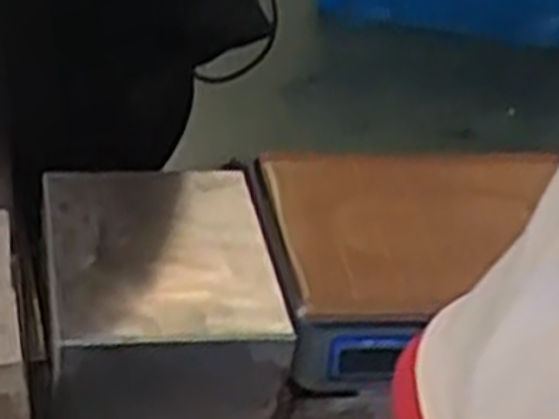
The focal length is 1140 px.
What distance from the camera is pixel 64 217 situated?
40.91 inches

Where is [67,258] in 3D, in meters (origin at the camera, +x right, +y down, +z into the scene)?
(-0.190, 0.045, 1.009)

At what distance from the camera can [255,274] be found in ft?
3.47

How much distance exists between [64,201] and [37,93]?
324 millimetres

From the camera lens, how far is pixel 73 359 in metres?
0.94

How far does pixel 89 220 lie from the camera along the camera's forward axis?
3.443 feet

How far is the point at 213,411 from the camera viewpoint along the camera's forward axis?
1022mm

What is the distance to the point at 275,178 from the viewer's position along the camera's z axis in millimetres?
1120

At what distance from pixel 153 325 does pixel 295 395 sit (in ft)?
0.46

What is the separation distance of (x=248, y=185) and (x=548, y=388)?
2.695ft

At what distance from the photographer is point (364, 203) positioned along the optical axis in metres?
1.10

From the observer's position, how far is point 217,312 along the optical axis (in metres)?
1.02

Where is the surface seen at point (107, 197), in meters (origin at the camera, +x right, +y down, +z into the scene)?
(-0.164, -0.011, 1.076)

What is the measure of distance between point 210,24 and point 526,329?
3.708 ft

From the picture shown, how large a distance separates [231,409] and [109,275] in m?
0.16

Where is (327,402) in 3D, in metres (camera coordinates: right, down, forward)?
(0.041, 0.171, 1.021)

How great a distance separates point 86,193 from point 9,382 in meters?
0.20

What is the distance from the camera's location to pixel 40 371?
3.660ft
